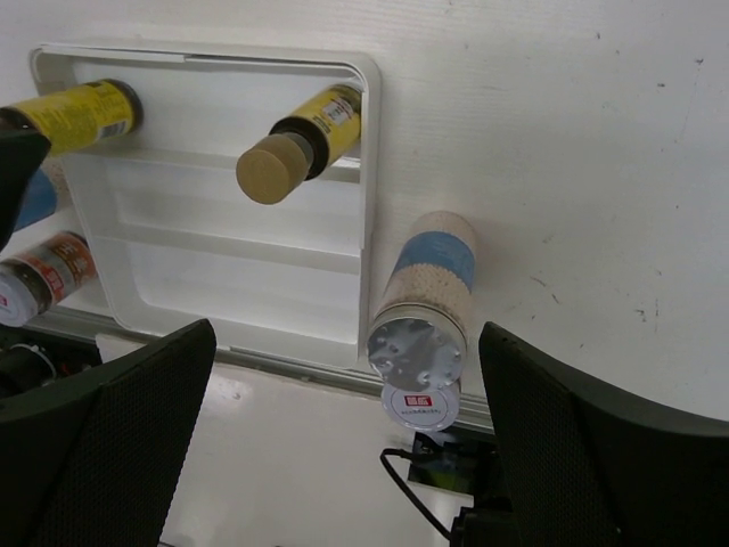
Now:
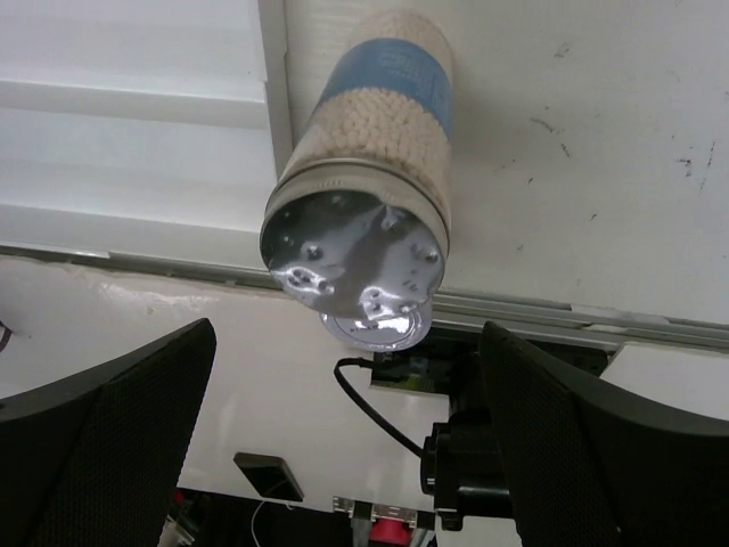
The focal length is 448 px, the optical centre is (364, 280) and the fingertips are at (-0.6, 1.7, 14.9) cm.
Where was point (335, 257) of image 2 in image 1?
[405, 353]
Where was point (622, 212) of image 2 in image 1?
[601, 344]
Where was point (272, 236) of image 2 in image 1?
[373, 339]
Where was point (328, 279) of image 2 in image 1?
[400, 365]
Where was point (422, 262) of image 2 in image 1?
[452, 360]
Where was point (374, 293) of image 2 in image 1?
[425, 375]
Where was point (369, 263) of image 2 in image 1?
[424, 358]
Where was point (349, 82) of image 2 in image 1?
[415, 258]
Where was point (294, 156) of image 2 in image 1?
[385, 298]
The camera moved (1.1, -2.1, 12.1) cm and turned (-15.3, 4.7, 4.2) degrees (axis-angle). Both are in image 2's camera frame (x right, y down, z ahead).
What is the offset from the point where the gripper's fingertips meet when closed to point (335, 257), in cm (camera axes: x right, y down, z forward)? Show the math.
Same point in image 1: (405, 353)
Lens distortion: small
Without the rotation = (405, 353) rotated by (15.3, -4.7, -4.2) degrees = (369, 231)
Parallax in x = 369 - 335 = 34 px
Pixels from centre = 369 - 364 = 5 px
Depth = (focal length * move right - pixels from centre * move ahead) / parallax = (448 * 1.1 - 5 * 12.1) / 34 = (492.8 - 60.5) / 34 = 432.3 / 34 = 12.7 cm
Right of the camera = (x - centre x) * depth / focal length = (335 - 364) * 12.7 / 448 = -0.8 cm
Down from the camera = (y - centre y) * depth / focal length = (257 - 280) * 12.7 / 448 = -0.7 cm
Offset = (right, down, depth) - fingertips = (-0.8, -0.7, 12.7) - (-0.6, 1.7, 14.9) = (-0.2, -2.4, -2.2) cm
Between the fingers? no
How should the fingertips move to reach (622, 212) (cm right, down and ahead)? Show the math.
Same point in image 1: (601, 344)
Lens distortion: small
Without the rotation = (601, 344) rotated by (15.3, -4.7, -4.2) degrees = (556, 208)
Parallax in x = 556 - 622 = -66 px
Pixels from centre = 556 - 364 = 192 px
Depth = (focal length * move right - pixels from centre * move ahead) / parallax = (448 * 1.1 - 192 * 12.1) / (-66) = (492.8 - 2323.2) / (-66) = -1830.4 / (-66) = 27.7 cm
Right of the camera = (x - centre x) * depth / focal length = (622 - 364) * 27.7 / 448 = 16.0 cm
Down from the camera = (y - centre y) * depth / focal length = (212 - 280) * 27.7 / 448 = -4.2 cm
Offset = (right, down, depth) - fingertips = (16.0, -4.2, 27.7) - (-0.6, 1.7, 14.9) = (16.6, -5.9, 12.8) cm
Between the fingers? no
